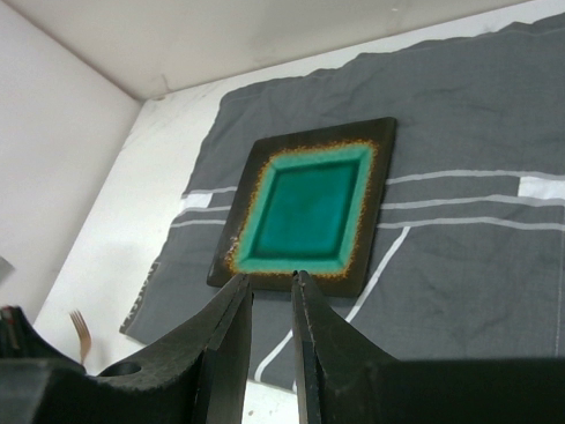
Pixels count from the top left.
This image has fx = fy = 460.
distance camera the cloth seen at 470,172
0.416 m.

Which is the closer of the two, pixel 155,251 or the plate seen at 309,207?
The plate seen at 309,207.

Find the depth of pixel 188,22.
0.704 m.

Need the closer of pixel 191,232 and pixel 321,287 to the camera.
Pixel 321,287.

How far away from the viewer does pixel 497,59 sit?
0.457 m.

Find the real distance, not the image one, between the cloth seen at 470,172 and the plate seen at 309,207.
0.179 m.

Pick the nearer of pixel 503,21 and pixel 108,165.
Pixel 503,21.

